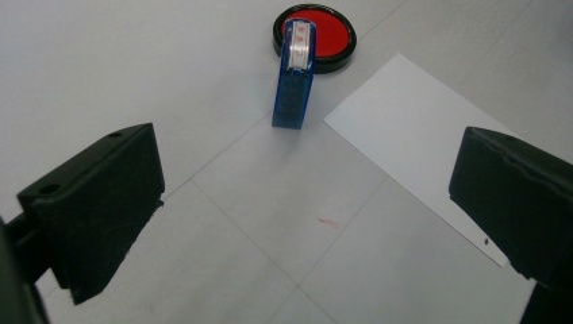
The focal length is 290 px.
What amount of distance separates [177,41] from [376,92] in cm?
16.5

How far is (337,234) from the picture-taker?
0.589 feet

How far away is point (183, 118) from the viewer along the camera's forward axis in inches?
8.04

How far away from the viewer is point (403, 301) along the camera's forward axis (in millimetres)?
166

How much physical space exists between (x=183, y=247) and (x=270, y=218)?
5.3 cm

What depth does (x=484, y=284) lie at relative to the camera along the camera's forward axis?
0.578 feet

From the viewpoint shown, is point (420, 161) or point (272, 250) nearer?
point (272, 250)

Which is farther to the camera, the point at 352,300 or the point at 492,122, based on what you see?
the point at 492,122

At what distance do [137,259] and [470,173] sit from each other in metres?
0.16

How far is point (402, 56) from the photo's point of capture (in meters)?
0.26

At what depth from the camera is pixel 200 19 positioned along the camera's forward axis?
0.816ft

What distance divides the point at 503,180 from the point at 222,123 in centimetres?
17.0

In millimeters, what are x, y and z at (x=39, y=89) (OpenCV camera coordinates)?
(-171, -50, 202)

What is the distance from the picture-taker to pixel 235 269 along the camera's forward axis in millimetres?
164

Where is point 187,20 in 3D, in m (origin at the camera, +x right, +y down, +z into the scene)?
(-0.084, -0.119, 0.246)

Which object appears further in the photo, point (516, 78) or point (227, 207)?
point (516, 78)

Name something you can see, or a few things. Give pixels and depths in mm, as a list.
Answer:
- paper (434,142): 218 mm
- blue stamp (293,74): 166 mm

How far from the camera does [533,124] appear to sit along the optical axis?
0.777 feet
